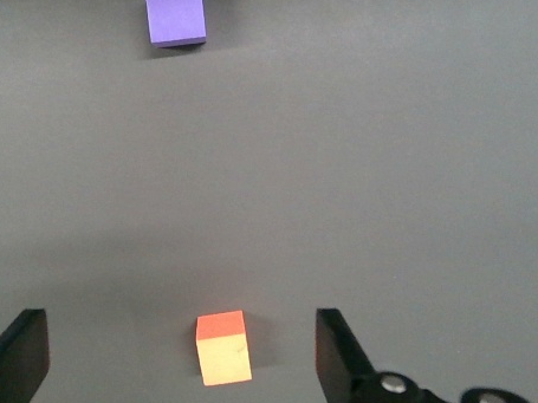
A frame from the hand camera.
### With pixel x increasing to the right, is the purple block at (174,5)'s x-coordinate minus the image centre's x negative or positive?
Negative.

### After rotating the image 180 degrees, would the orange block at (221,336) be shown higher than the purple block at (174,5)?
Yes.

